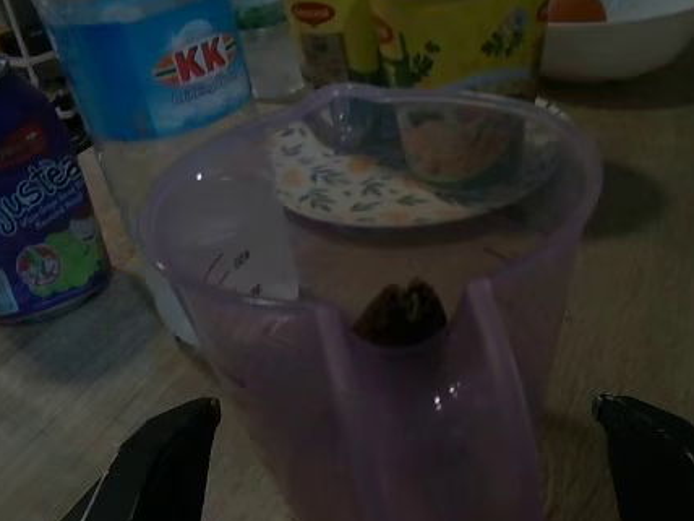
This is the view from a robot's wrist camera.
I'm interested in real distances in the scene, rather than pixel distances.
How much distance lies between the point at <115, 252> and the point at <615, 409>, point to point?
~329 mm

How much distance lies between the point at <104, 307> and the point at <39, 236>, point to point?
~46 mm

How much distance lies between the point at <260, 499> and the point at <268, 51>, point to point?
~389 mm

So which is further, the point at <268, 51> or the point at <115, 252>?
the point at <268, 51>

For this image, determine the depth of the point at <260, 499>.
~204 mm

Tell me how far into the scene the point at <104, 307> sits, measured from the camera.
~334 mm

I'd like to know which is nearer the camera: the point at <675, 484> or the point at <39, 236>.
the point at <675, 484>

